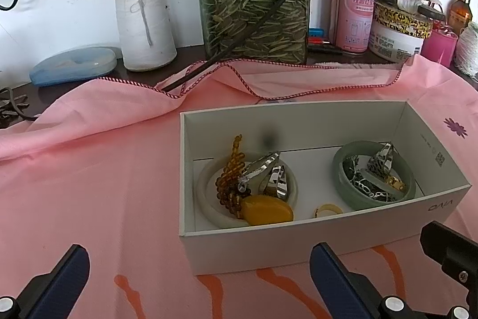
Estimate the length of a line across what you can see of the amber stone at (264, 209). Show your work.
Real size ≈ 3.0 cm
Edge pixels: (240, 211), (290, 207)
Apparent size = √((290 − 240)² + (211 − 207)²) = 50 px
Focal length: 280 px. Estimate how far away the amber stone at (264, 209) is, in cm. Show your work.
Depth = focal length × real size ÷ apparent size = 280 × 3.0 ÷ 50 = 16.8 cm
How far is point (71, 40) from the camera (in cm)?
36.3
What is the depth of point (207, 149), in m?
0.20
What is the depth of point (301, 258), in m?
0.14
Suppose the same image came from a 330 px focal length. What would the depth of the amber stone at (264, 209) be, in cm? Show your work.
Depth = focal length × real size ÷ apparent size = 330 × 3.0 ÷ 50 = 19.8 cm
